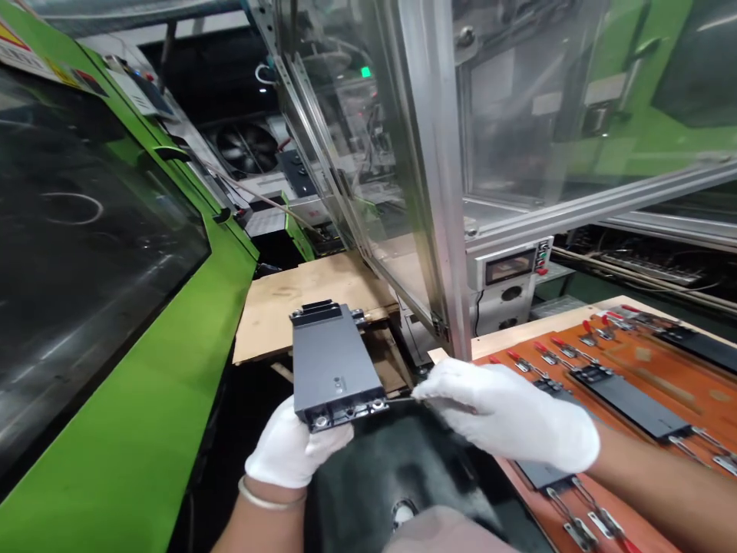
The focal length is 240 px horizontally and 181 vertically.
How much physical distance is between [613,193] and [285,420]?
452 mm

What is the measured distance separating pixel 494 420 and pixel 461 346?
7.33 inches

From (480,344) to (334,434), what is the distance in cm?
72.3

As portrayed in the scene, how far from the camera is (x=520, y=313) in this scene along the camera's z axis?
4.123ft

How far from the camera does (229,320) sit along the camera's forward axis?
0.830 m

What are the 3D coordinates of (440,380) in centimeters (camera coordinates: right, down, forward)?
(6.1, 11.9, 20.7)

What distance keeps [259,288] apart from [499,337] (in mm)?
953

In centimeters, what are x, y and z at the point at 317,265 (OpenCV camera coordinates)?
(-22.5, -6.3, 106.1)

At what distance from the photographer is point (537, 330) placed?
83.8 cm

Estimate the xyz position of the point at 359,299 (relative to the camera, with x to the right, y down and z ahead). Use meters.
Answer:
(-0.029, 0.096, 0.747)

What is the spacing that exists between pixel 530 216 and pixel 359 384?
286 mm

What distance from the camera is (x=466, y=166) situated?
112.7 cm

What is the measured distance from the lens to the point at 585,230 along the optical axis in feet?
5.634

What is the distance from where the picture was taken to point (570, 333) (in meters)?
0.803

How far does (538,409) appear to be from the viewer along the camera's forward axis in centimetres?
18.6

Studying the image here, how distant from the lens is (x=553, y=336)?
31.26 inches

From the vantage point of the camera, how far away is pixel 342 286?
2.760 ft
